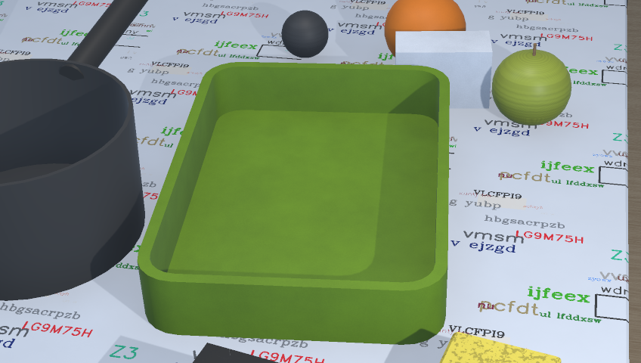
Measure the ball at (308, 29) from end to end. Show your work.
Actual size ≈ 4.1 cm
Endpoints: (288, 50), (321, 17)
Size in the image = √((321 - 288)² + (50 - 17)²) = 47 px
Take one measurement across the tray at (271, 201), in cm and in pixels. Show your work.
Actual size ≈ 19.9 cm
Endpoints: (158, 199), (447, 205)
Size in the image = √((447 - 158)² + (205 - 199)²) = 289 px
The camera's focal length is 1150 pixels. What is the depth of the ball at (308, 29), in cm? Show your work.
Depth = focal length × actual size / size in the image = 1150 × 4.1 / 47 = 100.3 cm
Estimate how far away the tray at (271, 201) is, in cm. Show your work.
Depth = focal length × actual size / size in the image = 1150 × 19.9 / 289 = 79.2 cm
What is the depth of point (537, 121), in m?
0.92
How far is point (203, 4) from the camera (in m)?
1.15
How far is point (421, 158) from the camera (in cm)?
90.0
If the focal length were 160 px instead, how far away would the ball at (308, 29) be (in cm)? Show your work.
Depth = focal length × actual size / size in the image = 160 × 4.1 / 47 = 14.0 cm
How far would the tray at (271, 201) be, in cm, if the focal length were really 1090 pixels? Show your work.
Depth = focal length × actual size / size in the image = 1090 × 19.9 / 289 = 75.1 cm
